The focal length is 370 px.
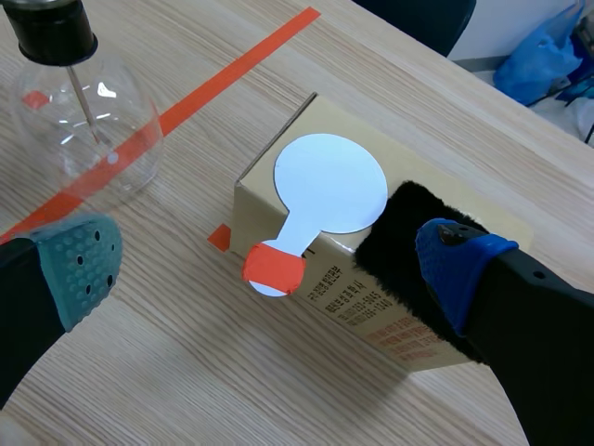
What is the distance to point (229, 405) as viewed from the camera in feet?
0.845

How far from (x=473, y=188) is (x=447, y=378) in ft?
0.670

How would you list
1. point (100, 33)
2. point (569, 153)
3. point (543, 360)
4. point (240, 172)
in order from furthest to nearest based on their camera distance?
point (569, 153)
point (100, 33)
point (240, 172)
point (543, 360)

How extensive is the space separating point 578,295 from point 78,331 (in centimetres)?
29.6

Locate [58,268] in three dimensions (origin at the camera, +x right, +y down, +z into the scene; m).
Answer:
(-0.056, 0.011, 0.083)

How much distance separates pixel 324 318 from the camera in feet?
0.979

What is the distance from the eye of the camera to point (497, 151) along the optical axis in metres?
0.427

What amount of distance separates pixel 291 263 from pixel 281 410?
135 mm

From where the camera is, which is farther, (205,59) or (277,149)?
(205,59)

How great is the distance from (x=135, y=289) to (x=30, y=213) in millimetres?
109

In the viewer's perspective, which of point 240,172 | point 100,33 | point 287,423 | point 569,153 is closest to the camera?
point 287,423

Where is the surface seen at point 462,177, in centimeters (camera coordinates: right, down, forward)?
(17.6, -4.8, 39.7)

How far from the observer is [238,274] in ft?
0.990

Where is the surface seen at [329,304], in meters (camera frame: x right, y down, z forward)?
(0.020, 0.062, 0.269)

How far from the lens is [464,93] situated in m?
0.464

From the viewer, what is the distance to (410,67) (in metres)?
0.466

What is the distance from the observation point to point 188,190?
1.073 feet

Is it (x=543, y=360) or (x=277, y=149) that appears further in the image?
(x=277, y=149)

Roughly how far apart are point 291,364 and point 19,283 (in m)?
0.232

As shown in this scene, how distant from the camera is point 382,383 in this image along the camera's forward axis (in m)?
0.284

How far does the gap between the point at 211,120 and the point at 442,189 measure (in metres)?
0.239

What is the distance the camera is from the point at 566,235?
38.9 centimetres

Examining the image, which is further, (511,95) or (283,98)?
(511,95)
